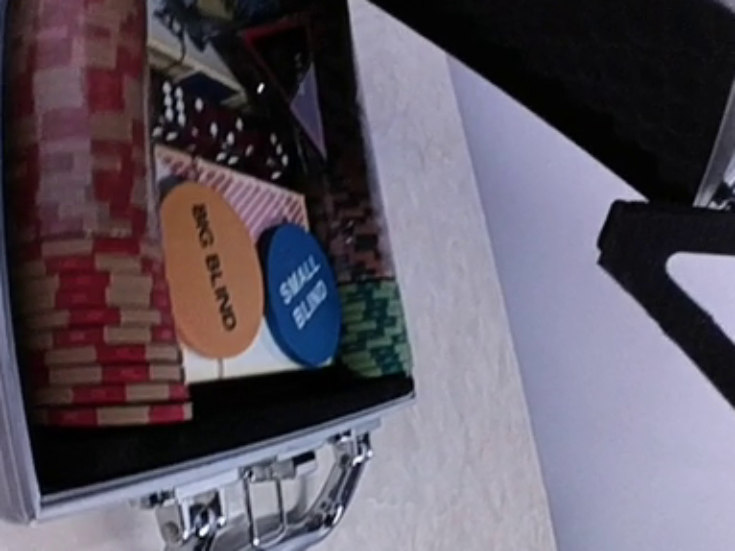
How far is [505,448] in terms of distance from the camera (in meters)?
0.55

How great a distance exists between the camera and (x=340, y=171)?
26.0 centimetres

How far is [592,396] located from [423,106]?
36.9 centimetres

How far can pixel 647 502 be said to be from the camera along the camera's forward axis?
0.68 meters

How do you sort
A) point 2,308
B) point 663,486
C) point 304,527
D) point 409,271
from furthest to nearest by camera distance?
point 663,486 > point 409,271 > point 304,527 > point 2,308

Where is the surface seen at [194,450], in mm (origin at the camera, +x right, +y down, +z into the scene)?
(-40, 40, 151)

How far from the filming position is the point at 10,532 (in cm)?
13.1

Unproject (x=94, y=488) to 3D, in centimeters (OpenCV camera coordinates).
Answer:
(-5.3, 4.1, 12.0)

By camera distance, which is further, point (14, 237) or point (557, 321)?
point (557, 321)

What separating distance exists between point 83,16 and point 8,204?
4.5 centimetres

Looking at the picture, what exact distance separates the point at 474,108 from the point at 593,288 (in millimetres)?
238

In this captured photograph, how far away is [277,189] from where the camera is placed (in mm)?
235

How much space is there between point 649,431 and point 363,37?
50.8 cm

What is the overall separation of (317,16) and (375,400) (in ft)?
0.51

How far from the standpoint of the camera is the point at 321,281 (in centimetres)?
23.9

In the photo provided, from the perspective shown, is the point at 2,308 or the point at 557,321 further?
the point at 557,321

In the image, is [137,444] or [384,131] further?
[384,131]

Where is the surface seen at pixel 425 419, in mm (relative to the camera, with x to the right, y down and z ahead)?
(33, 83, 387)

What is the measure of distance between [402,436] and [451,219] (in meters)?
0.25

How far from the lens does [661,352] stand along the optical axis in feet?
2.20

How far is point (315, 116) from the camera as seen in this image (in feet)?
0.83

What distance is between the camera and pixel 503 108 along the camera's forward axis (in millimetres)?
725

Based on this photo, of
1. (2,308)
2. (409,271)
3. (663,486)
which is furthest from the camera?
(663,486)
